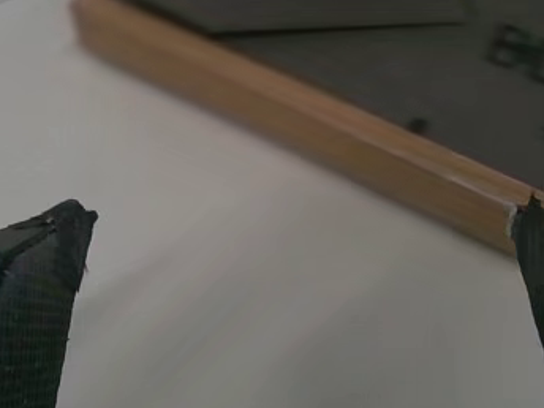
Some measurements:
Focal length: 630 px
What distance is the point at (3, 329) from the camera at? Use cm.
Approximately 6.9 cm.

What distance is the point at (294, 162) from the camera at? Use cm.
Approximately 22.6 cm.

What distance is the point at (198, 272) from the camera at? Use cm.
Approximately 19.9 cm.

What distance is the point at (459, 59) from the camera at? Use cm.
Approximately 21.9 cm.

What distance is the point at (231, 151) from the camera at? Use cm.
Approximately 22.6 cm.

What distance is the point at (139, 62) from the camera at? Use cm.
Approximately 23.2 cm.

